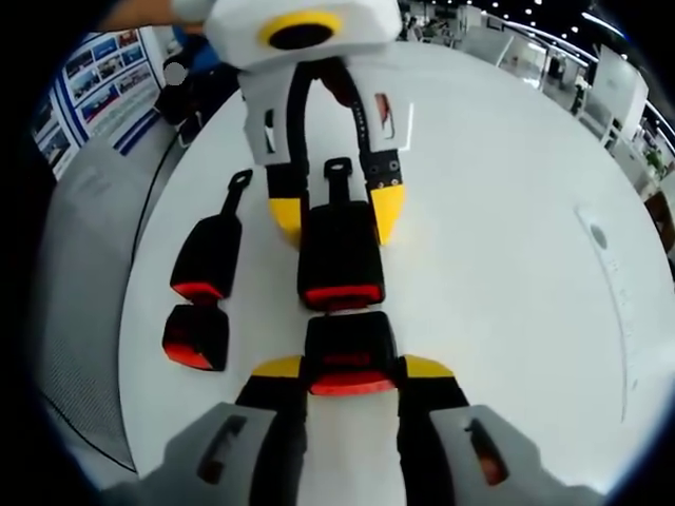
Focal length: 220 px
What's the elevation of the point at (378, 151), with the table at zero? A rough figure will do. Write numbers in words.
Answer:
seven centimetres
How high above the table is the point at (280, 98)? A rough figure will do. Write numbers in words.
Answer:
eleven centimetres
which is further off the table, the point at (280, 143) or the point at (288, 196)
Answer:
the point at (280, 143)
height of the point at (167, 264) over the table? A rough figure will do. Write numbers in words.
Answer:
zero centimetres
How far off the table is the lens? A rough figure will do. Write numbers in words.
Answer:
fourteen centimetres
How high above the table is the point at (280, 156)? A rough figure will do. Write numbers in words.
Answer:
seven centimetres
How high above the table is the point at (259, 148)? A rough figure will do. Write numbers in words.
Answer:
eight centimetres
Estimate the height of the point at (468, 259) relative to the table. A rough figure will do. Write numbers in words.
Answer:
zero centimetres
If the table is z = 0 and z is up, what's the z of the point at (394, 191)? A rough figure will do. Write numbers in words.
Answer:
four centimetres
